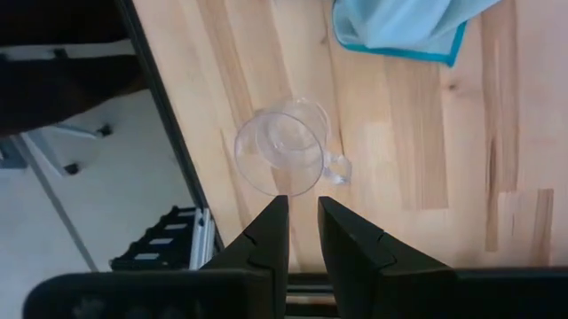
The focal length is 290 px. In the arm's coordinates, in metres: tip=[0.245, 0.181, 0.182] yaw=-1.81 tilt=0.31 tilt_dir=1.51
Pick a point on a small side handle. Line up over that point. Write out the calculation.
Small side handle: pixel (337, 168)
Going straight down, the gripper lands at: (353, 101)
Gap right in the image ≈ -0.010 m
Gap up in the image ≈ -0.072 m
Image right, in the arm's axes = (cos(yaw), sin(yaw)) = (cos(-1.81), sin(-1.81)) = (-0.237, -0.972)
Image up, in the arm's axes = (-sin(yaw), cos(yaw)) = (0.972, -0.237)
Move = gap right × image right + gap up × image up = -0.010 × (-0.237, -0.972) + (-0.072) × (0.972, -0.237) = (-0.068, 0.027) m
New position = tip + move = (0.245, 0.181) + (-0.068, 0.027) = (0.177, 0.208) m
Length of the move = √((-0.068)² + 0.027²) = 0.073 m
Lined up already (within 0.02 m)? 0.073 ≥ 0.02, so no
